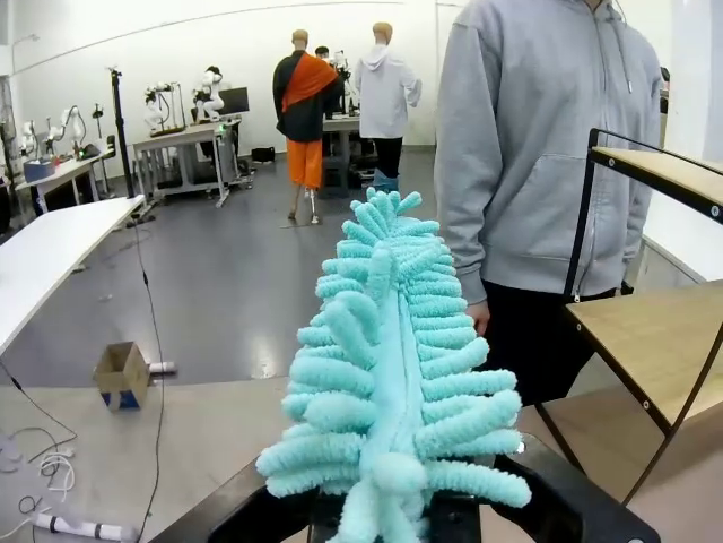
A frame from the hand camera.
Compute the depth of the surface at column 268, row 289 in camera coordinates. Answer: Depth: 2.53 meters.
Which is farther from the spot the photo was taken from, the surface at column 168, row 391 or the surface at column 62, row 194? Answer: The surface at column 62, row 194, I'd say.
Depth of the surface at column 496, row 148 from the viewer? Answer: Approximately 0.66 meters.
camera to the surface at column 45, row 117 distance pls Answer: About 4.57 meters.
